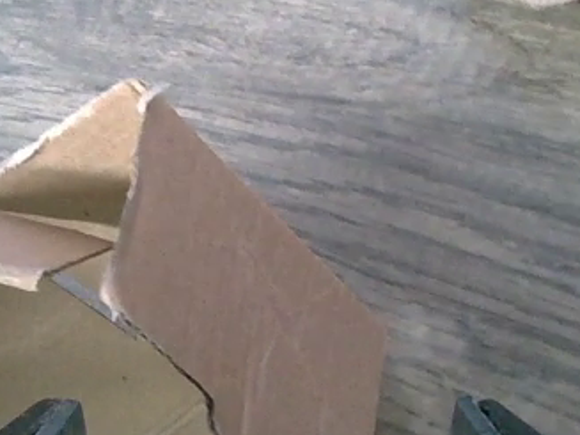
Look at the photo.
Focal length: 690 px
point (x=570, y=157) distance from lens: 18.8cm
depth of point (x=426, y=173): 20.4cm
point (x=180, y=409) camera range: 20.4cm
